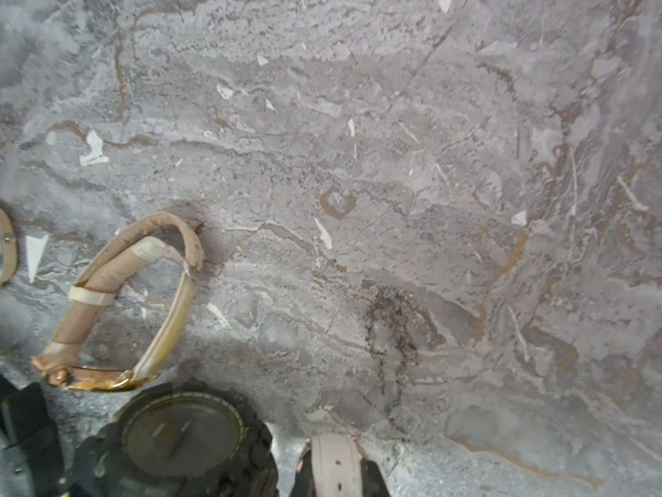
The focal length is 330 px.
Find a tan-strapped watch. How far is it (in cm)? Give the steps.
Pixel: (135, 247)
Opposite edges: (77, 280), (179, 335)
Size in the image = sqrt((179 - 77)**2 + (335 - 280)**2) = 116 px
Actual size ~ 4.6 cm
Depth = focal length * actual size / size in the image = 330 * 4.6 / 116 = 13.1 cm
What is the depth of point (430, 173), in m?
0.138
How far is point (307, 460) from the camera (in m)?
0.092
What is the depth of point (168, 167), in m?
0.143
